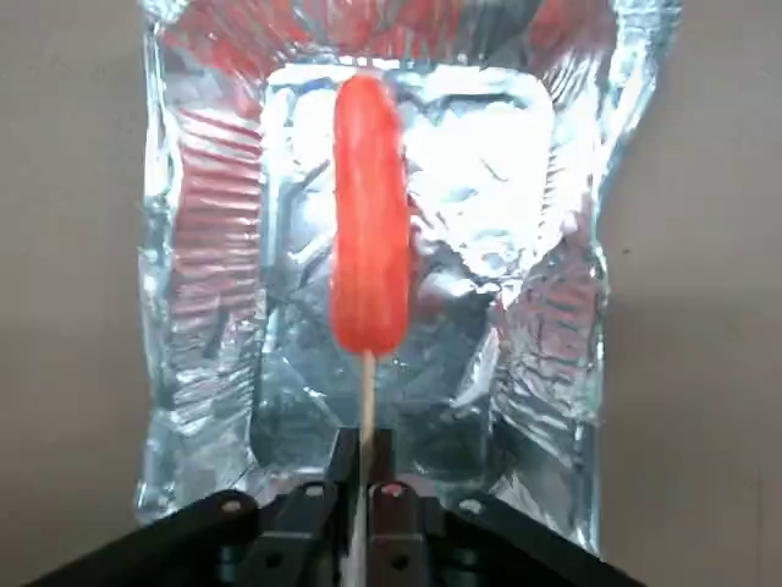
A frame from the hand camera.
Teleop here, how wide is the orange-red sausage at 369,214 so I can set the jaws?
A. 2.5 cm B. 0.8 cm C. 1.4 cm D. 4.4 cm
A
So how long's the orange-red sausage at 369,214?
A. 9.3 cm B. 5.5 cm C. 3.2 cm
A
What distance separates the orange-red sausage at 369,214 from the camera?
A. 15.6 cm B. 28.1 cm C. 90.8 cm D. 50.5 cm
A
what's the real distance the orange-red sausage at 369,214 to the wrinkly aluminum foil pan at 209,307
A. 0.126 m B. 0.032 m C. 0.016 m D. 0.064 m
D
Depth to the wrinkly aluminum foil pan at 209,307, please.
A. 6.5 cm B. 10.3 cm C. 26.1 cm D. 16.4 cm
D
